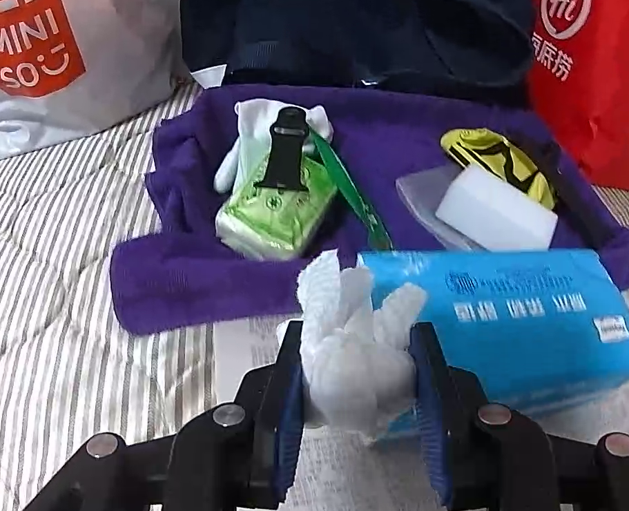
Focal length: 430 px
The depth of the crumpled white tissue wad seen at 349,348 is 108 millimetres.
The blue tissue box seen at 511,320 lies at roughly 184 millimetres from the camera.
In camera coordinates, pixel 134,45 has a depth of 327 millimetres.
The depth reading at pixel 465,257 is 210 millimetres.
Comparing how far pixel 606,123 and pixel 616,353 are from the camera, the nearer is pixel 616,353.
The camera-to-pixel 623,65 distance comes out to 275 millimetres.
